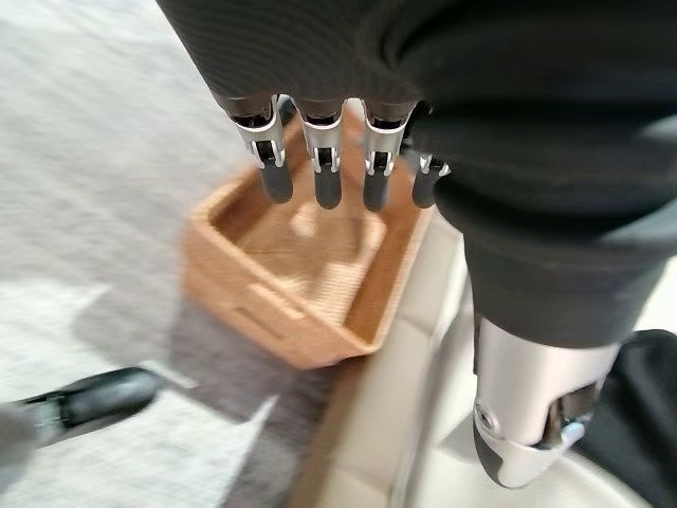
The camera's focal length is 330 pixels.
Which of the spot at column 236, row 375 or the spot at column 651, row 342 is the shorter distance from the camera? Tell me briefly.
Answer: The spot at column 651, row 342, I think.
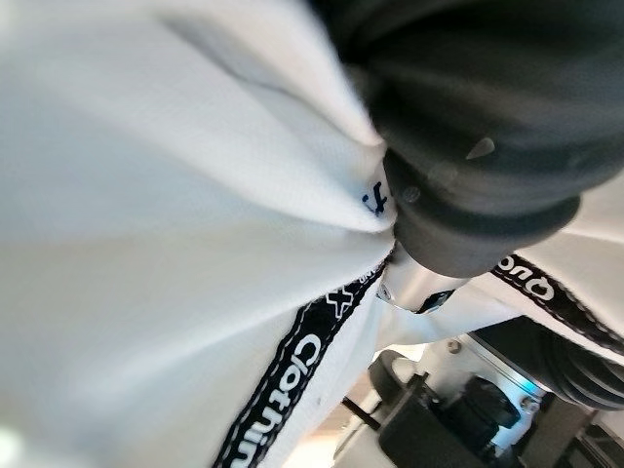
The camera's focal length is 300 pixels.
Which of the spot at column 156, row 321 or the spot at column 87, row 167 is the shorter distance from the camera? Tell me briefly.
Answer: The spot at column 87, row 167, I think.
